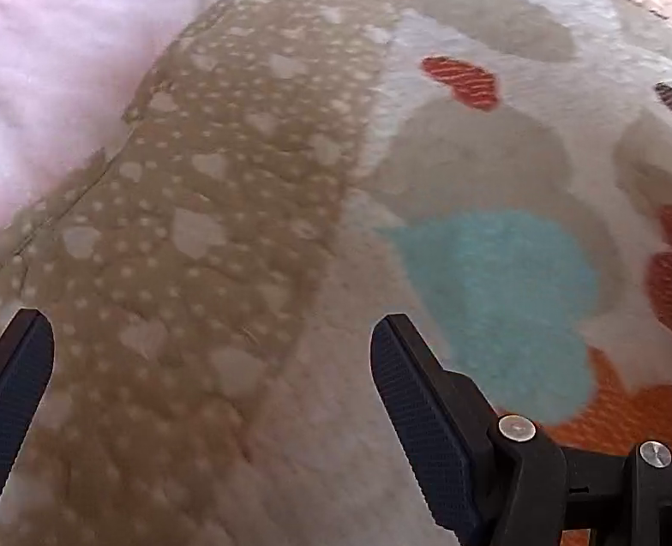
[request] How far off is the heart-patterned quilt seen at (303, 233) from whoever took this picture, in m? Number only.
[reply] 0.146
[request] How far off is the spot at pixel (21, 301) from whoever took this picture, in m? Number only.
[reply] 0.116
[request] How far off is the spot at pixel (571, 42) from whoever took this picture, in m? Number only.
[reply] 0.266
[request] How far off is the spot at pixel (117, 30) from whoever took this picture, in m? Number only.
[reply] 0.178
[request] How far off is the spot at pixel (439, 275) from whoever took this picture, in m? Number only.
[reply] 0.153
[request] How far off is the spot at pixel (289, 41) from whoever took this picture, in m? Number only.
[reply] 0.189
